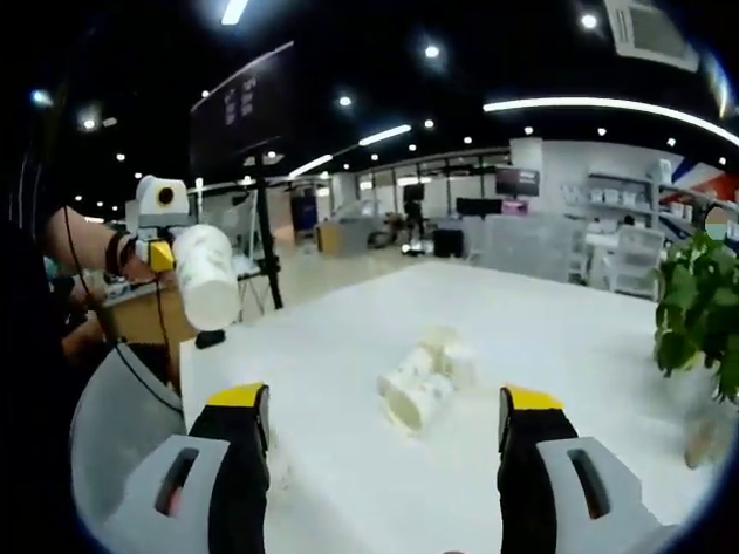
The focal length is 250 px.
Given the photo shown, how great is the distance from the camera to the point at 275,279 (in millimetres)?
895

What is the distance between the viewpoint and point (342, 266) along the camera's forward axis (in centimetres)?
461.0

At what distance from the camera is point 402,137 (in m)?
4.94

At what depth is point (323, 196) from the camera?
5.83 m

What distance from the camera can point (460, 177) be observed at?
211.36 inches

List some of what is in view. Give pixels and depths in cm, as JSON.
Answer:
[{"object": "table", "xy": [556, 347], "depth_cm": 41.7}, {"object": "toppled cups", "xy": [422, 388], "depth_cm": 31.0}]

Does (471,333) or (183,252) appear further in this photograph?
(471,333)

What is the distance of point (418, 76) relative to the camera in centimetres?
239.5

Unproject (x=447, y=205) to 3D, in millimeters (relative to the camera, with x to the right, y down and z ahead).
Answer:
(1904, -1755, 5684)

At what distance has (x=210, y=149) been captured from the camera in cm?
68.8

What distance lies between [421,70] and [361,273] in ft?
10.40

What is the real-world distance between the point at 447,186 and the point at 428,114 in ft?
7.31

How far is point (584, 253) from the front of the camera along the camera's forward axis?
6.062 feet

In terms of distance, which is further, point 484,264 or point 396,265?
point 396,265

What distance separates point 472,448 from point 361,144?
5.58m

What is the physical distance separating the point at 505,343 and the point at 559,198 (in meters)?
4.76

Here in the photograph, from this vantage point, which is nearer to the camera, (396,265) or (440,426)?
(440,426)

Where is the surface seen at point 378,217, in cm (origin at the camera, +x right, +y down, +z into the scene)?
(21.6, -141.0, 574.5)
